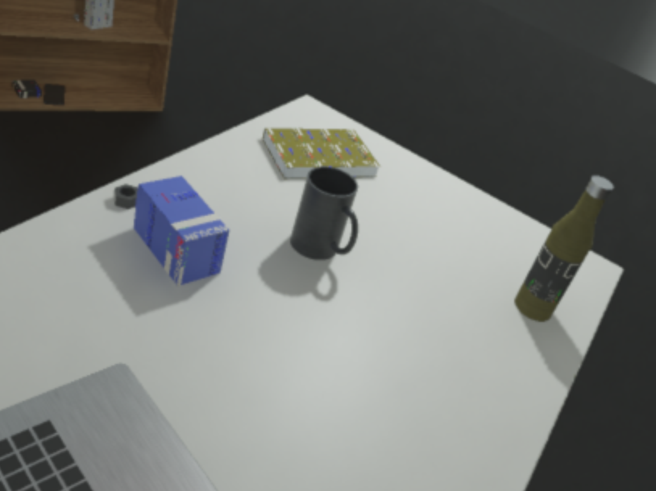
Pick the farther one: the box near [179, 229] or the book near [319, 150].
the book
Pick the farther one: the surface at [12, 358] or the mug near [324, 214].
the mug near [324, 214]
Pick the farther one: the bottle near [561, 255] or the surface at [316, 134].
the surface at [316, 134]
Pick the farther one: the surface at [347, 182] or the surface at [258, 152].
the surface at [258, 152]
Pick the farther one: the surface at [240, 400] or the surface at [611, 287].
the surface at [611, 287]
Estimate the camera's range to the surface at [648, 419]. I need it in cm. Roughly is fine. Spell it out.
two hundred sixteen centimetres
